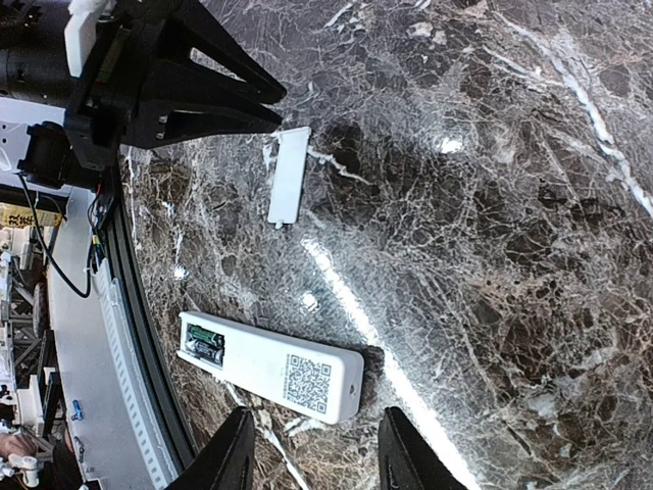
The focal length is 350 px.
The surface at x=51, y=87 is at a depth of 119 millimetres.
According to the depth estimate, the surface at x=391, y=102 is 179 millimetres from the camera.
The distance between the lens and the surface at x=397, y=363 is 159 millimetres.
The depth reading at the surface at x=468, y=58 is 152 millimetres.
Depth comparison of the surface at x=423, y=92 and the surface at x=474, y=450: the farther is the surface at x=423, y=92.
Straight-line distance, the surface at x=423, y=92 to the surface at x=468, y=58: 31 millimetres.
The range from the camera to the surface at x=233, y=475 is 68 millimetres.
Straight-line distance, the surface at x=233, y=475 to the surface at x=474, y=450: 115 millimetres.
